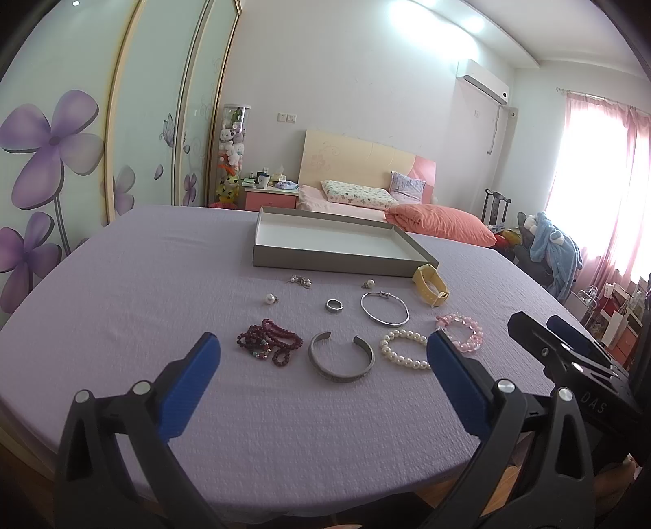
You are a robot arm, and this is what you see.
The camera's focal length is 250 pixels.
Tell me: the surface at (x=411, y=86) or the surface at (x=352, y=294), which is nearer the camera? surface at (x=352, y=294)
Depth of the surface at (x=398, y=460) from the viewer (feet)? 0.5
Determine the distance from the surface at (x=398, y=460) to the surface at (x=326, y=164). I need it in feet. 7.8
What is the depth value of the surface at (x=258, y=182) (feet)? 6.8
